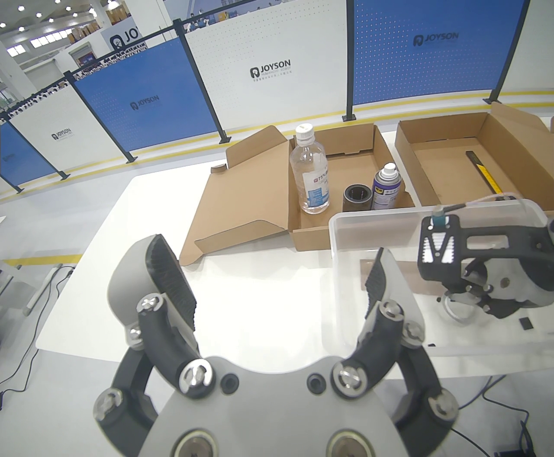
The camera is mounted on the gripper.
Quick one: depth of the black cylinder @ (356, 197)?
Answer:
0.391m
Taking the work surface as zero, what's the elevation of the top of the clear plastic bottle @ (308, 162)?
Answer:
0.178m
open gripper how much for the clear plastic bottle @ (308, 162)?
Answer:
0.063m
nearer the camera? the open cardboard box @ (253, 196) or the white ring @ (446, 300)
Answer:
The white ring
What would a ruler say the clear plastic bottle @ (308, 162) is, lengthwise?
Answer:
0.177m
